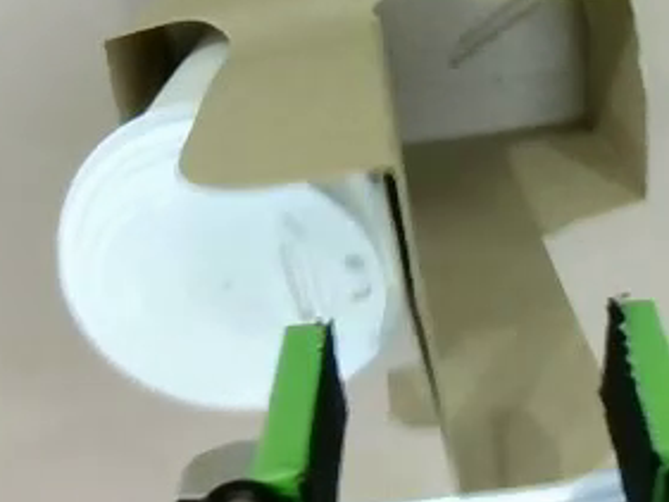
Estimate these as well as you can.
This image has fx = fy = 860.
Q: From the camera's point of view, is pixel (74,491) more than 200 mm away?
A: yes
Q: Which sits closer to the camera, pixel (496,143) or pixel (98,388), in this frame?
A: pixel (496,143)
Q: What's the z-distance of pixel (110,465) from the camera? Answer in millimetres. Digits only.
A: 469
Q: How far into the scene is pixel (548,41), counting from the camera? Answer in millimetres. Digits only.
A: 360
